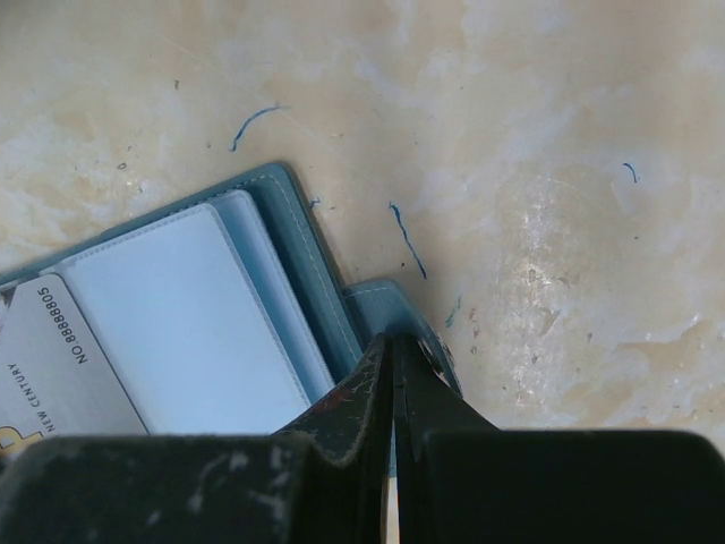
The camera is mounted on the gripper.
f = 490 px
measured depth of the surface at x=563, y=207: 14 cm
camera depth of the surface at x=212, y=67: 14 cm
distance camera to the surface at x=75, y=268: 15 cm
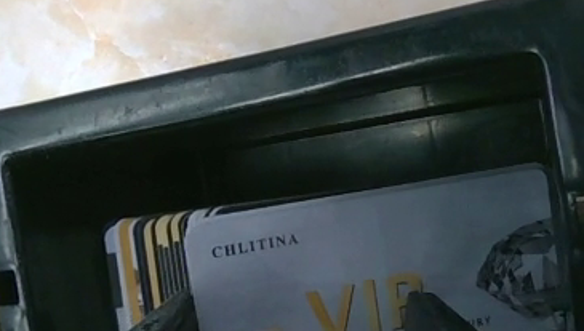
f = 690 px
measured depth of the surface at x=578, y=258: 10 cm
camera depth of the surface at x=261, y=167: 20 cm
distance camera to the surface at x=146, y=218: 15 cm
